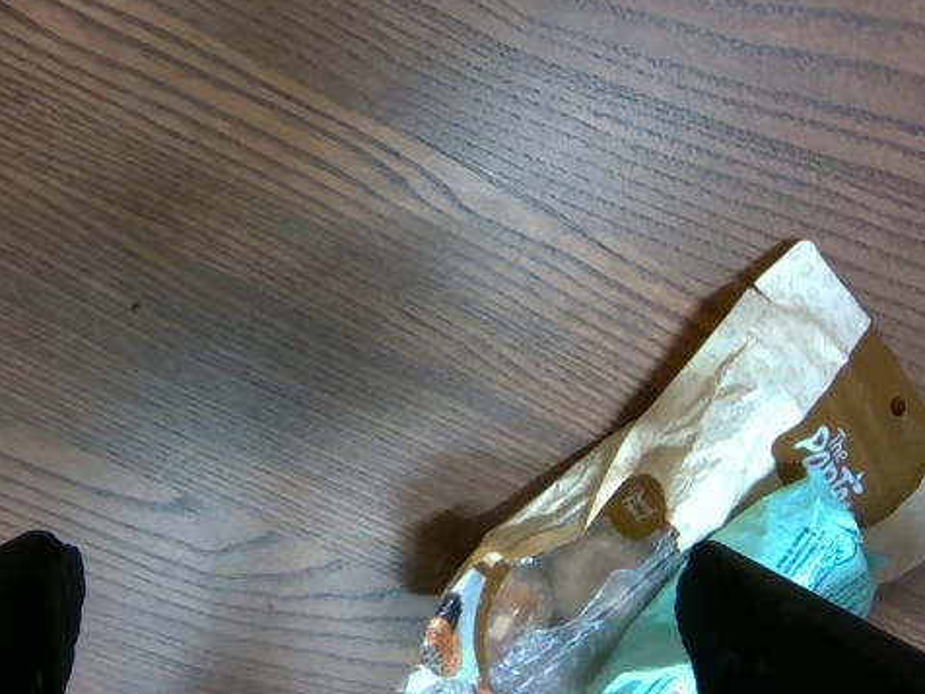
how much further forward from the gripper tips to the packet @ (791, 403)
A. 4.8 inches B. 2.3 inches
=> A
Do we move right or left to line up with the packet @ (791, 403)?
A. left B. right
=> B
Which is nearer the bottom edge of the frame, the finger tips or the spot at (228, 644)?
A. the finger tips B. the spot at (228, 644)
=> B
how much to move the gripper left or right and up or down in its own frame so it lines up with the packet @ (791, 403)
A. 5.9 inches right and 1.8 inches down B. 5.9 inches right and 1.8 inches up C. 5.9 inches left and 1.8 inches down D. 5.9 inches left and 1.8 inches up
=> A
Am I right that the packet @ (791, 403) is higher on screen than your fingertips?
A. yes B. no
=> A
